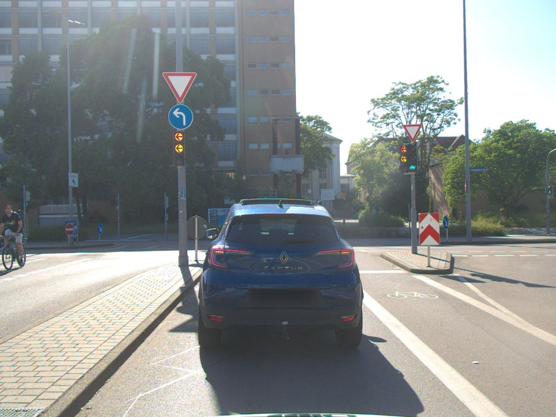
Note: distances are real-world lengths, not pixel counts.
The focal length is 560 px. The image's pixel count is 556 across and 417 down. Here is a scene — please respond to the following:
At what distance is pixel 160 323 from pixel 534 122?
46.6 m

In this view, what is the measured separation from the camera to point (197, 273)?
1210 cm

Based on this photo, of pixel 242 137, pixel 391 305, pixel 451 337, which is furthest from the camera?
pixel 242 137

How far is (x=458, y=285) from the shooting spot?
11.2 meters

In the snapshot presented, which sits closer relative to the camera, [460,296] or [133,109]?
[460,296]

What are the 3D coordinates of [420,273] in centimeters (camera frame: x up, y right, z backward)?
(-147, 338, -1330)

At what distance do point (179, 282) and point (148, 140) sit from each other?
41.3m

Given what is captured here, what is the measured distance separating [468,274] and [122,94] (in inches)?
1691

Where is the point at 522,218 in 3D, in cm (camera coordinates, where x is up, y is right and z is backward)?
(-74, 1985, -4546)

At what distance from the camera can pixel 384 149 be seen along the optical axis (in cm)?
7262

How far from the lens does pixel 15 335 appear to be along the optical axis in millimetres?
6891

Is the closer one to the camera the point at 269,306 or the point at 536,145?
the point at 269,306

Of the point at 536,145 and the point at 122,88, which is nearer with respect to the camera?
the point at 536,145

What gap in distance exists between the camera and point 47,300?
9.68 meters

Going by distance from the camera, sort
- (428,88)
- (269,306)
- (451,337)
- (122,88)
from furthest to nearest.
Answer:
(428,88) → (122,88) → (451,337) → (269,306)

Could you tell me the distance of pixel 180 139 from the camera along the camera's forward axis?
177 ft

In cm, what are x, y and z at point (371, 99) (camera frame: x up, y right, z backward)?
(1265, 1145, -6838)

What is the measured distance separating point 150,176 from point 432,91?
3850 cm

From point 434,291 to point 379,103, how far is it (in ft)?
202

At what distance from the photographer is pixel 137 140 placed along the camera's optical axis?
50.4 metres

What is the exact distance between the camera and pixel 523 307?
345 inches

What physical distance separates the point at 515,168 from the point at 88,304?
128ft

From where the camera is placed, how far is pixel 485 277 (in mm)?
12351
